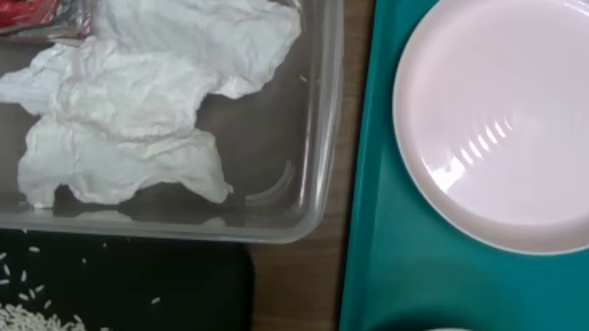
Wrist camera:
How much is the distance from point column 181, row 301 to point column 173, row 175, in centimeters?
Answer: 8.6 centimeters
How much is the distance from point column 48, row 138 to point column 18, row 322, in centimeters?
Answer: 12.6 centimeters
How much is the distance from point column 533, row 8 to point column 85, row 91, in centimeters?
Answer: 29.1 centimeters
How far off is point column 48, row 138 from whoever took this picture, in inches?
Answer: 13.2 inches
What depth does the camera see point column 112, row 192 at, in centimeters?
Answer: 32.5 centimeters
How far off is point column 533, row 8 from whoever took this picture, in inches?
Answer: 13.5 inches
